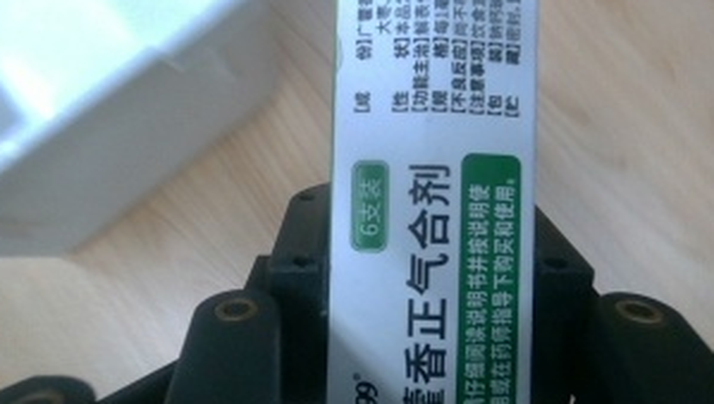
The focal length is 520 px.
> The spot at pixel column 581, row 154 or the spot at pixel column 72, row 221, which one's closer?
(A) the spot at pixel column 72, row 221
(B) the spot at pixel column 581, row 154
(A) the spot at pixel column 72, row 221
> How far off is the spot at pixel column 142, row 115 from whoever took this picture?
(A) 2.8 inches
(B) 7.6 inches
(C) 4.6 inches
(B) 7.6 inches
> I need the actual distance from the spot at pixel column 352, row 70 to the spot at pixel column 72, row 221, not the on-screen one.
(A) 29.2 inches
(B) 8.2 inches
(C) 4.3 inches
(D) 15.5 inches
(B) 8.2 inches
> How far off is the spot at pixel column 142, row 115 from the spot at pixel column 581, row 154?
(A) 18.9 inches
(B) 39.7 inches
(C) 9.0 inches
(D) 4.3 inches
(C) 9.0 inches
